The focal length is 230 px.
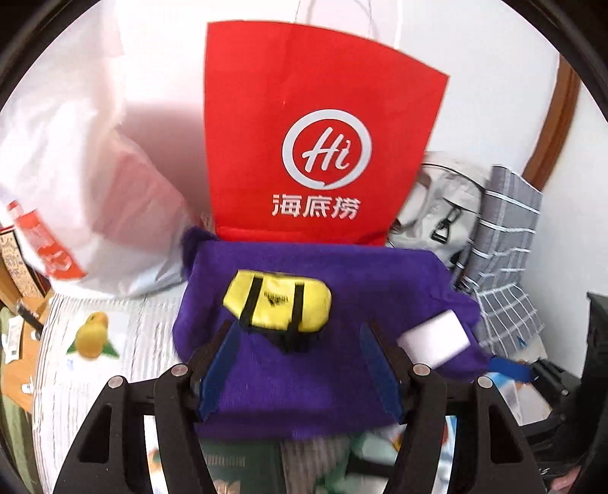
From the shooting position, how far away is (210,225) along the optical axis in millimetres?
266

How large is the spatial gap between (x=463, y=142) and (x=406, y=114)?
272mm

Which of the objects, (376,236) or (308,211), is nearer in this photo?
(308,211)

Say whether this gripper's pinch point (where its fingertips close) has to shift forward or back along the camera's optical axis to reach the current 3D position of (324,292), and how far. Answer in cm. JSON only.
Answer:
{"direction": "forward", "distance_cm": 11.6}

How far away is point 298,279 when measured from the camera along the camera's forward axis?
0.870ft

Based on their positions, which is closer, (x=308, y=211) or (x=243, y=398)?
(x=243, y=398)

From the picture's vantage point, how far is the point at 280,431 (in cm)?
15.1

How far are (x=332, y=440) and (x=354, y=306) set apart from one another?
160mm

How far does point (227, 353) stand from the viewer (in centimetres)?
9.5

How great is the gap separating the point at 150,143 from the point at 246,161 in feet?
0.61

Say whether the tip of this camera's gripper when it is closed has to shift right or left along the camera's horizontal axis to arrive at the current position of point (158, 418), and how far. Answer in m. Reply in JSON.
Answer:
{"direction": "left", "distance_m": 0.042}

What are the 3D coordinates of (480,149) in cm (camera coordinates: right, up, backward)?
(37.3, 23.8, -33.1)

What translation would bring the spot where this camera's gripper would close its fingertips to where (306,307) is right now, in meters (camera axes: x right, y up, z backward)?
(0.006, -0.010, -0.109)

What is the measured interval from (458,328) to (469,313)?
0.130ft

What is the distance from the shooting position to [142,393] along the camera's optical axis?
0.202ft

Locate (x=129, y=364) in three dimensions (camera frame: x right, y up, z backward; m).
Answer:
(-0.184, -0.108, -0.184)

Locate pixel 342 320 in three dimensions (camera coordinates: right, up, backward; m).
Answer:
(0.050, -0.066, -0.265)

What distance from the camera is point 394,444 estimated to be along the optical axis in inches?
6.92

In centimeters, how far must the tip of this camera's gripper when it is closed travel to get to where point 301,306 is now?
11.1

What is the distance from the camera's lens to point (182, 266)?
0.819ft

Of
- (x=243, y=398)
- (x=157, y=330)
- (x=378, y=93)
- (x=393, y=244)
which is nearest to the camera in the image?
(x=378, y=93)

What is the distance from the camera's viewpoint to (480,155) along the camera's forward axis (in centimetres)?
34.3

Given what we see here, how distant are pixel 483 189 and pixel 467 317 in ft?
0.61

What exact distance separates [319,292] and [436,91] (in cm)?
24.9

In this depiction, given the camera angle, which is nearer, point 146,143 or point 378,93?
point 378,93

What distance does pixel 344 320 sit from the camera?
265 mm

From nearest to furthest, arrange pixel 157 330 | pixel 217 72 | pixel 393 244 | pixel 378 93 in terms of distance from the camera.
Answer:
1. pixel 217 72
2. pixel 378 93
3. pixel 157 330
4. pixel 393 244
